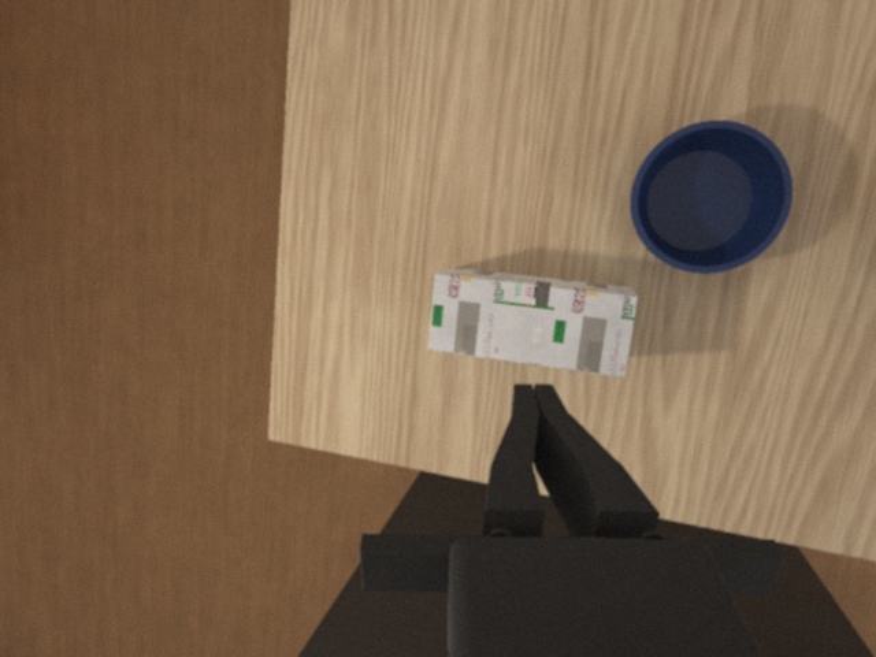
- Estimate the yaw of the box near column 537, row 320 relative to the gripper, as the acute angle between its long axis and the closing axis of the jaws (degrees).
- 4 degrees
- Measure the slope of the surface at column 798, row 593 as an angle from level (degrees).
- 90 degrees
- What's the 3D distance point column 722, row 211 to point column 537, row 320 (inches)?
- 6.6 inches
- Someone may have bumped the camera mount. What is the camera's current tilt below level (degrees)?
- 74 degrees
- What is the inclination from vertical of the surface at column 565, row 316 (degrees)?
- 90 degrees
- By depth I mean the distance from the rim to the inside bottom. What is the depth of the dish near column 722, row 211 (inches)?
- 1.5 inches
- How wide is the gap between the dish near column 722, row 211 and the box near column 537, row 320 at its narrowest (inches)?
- 1.1 inches
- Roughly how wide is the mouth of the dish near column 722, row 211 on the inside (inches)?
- 3.8 inches
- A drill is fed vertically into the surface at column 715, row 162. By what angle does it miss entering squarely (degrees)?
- 0 degrees
